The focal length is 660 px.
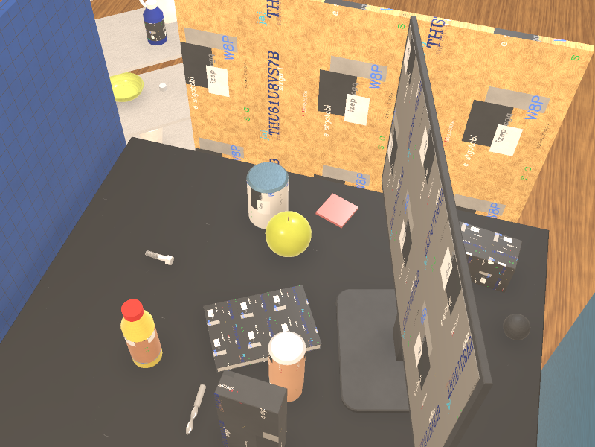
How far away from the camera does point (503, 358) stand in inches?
42.06

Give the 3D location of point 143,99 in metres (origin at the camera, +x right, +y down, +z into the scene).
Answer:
(-0.491, -0.396, 2.105)

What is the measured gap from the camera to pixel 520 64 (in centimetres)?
132.7

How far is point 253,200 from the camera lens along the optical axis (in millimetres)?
1170

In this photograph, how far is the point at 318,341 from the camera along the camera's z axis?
1063 mm

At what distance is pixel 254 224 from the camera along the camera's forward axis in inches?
48.11

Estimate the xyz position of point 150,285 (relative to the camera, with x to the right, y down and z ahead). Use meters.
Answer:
(-0.255, 0.108, 1.141)

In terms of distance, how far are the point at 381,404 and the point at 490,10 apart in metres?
2.348

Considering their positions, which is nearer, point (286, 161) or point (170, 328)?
point (170, 328)

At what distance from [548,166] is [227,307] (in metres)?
1.598

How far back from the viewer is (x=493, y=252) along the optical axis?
3.642ft

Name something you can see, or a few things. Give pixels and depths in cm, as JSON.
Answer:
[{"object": "box", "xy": [251, 411], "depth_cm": 83.5}, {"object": "monitor", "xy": [420, 286], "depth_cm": 82.0}]

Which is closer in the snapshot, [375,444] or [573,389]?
[375,444]

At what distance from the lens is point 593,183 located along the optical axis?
2256 millimetres

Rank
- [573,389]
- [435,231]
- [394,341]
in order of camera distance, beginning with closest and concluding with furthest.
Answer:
[435,231] < [394,341] < [573,389]

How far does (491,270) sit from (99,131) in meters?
0.778

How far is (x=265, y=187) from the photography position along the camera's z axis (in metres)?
1.142

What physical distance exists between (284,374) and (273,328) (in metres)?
0.148
